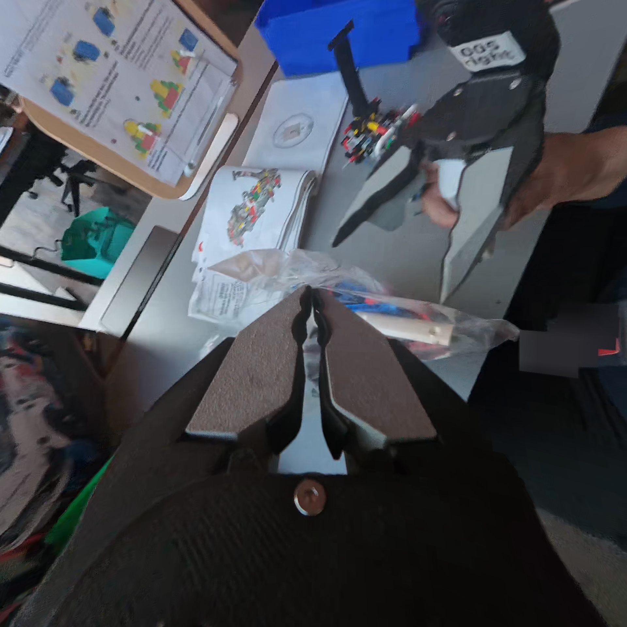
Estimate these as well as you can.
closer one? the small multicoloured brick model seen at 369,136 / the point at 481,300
The point at 481,300, it seems.

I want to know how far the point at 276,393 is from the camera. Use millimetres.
Roughly 75 mm.

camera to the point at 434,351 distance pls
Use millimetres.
The camera is 216 mm from the point at 434,351.

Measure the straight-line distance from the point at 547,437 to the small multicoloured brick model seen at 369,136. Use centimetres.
Roughly 50.9 cm.

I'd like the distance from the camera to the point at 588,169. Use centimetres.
Approximately 21.2 cm.

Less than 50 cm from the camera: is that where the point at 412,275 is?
yes

